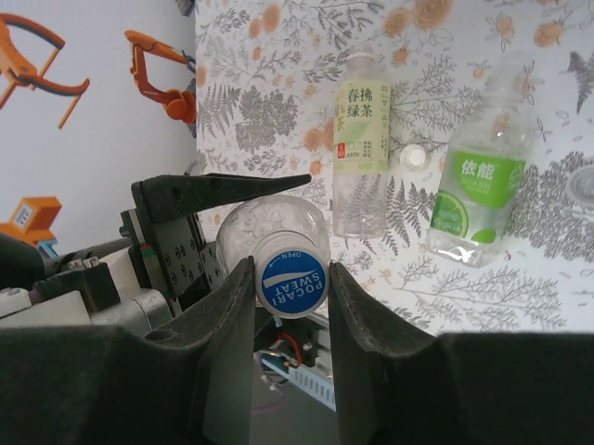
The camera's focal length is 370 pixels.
- Estimate the distance between the camera and the yellow-label bottle @ x=360, y=139. No need to be exact.
- 39cm
- What's the spatial distance between the white cap @ x=411, y=158 and the blue cap @ x=291, y=283? No need to be exact.
- 31cm
- Is the distance from the camera to the white cap @ x=411, y=158 greater than the distance to the green-label bottle @ x=478, y=185? Return a boolean.
- true
- What depth does the camera see the blue cap @ x=291, y=283 at? No need to be exact.
- 13cm
- Based on this photo, what's the distance between the yellow-label bottle @ x=360, y=139 and pixel x=165, y=126? No need to be exact.
- 52cm
- checking depth order, pixel x=496, y=165 or pixel x=212, y=259 nearer the camera?
- pixel x=212, y=259
- How far does the camera sit from pixel x=165, y=126? No need to be exact.
- 76cm
- What's the depth of pixel x=16, y=414 in this frame? No need to be exact.
- 3cm
